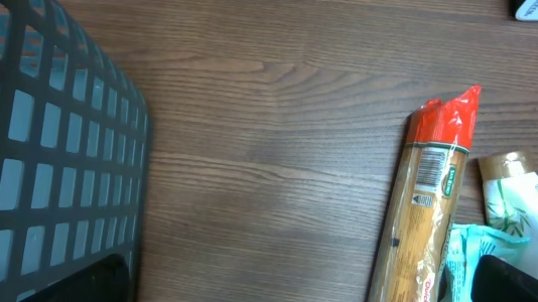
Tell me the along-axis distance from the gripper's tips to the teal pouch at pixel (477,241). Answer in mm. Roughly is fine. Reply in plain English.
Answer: I'd say 192 mm.
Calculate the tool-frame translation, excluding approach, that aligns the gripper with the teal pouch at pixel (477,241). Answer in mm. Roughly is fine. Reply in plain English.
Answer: Move the gripper 187 mm to the right and 151 mm down.
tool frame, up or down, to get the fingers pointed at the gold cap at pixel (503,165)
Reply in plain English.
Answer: To aim directly at the gold cap at pixel (503,165), the end effector must shift, in its own frame, down.
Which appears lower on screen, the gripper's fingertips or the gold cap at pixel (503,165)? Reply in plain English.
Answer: The gripper's fingertips are lower in the picture.
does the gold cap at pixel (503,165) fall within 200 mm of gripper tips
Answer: No.
